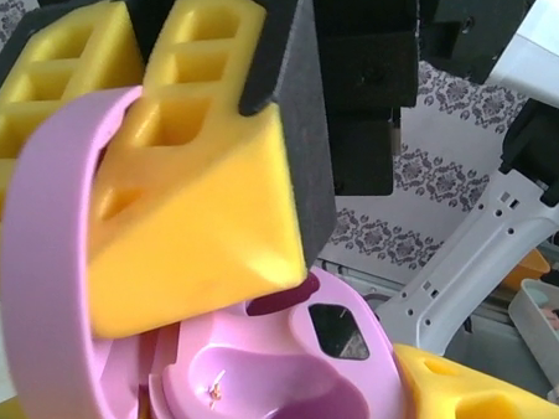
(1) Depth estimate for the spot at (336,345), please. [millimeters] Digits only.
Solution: 77
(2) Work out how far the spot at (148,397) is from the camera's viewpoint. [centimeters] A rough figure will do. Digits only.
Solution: 7
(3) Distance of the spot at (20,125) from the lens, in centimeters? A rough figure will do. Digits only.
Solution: 8
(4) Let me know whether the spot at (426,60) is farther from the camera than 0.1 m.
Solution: Yes
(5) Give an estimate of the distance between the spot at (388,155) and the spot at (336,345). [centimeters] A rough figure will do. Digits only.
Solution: 7
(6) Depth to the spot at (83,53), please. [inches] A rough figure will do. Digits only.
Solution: 4
